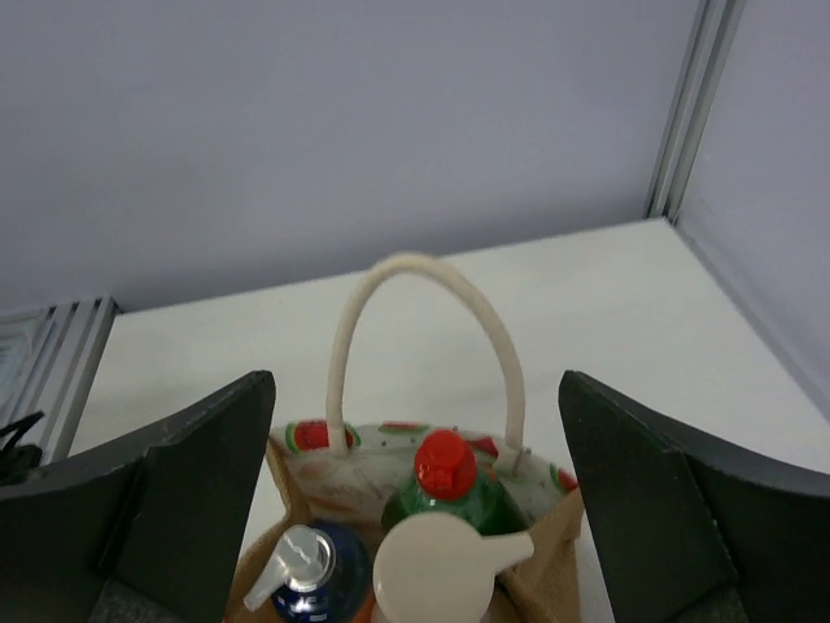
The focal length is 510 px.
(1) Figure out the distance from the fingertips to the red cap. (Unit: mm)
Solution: 102 millimetres, roughly.
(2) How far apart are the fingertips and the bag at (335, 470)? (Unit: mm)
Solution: 198 millimetres.
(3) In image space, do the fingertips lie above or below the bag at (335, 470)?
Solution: The fingertips appear above the bag at (335, 470) in the 2D image.
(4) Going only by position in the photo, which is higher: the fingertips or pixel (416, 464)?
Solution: In the photo, the fingertips appear higher than pixel (416, 464).
